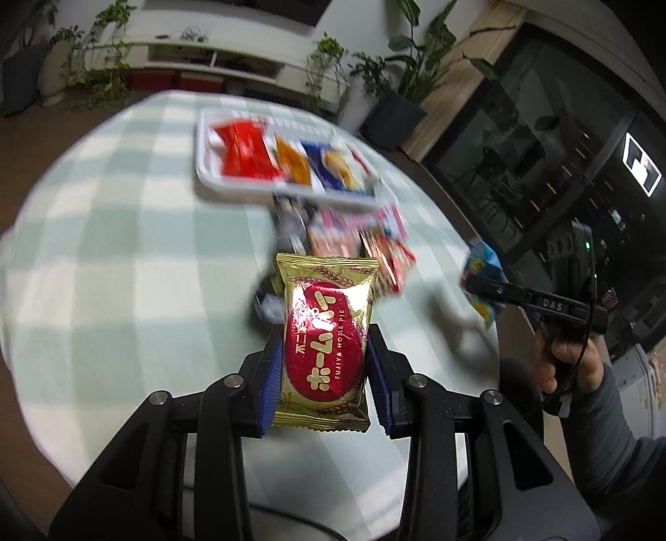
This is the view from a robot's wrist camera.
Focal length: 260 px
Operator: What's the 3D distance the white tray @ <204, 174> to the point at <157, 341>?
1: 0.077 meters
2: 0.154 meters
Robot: 2
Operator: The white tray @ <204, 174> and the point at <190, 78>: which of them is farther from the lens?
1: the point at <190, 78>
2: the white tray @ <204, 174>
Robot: 1
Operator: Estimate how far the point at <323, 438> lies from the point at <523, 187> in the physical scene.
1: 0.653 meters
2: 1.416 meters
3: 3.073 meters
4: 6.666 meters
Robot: 3
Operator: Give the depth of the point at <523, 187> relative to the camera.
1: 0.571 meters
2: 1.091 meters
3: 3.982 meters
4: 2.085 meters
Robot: 4
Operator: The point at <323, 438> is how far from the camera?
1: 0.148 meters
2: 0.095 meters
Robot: 1
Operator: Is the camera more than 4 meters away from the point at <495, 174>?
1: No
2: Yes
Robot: 1
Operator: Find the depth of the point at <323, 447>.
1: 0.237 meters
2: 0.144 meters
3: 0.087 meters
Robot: 2
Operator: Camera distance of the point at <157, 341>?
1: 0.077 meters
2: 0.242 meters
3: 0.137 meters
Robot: 3
